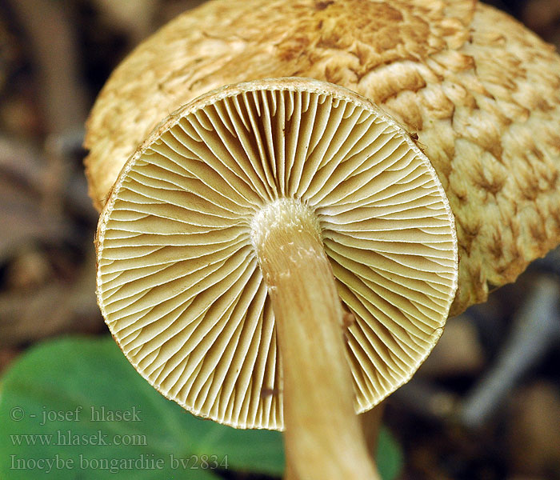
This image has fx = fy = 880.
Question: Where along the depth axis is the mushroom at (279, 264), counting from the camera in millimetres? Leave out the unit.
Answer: 93

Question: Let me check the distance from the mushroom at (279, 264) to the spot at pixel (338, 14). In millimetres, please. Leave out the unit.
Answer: 32

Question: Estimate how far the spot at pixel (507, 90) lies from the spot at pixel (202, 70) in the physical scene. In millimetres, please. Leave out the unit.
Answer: 36

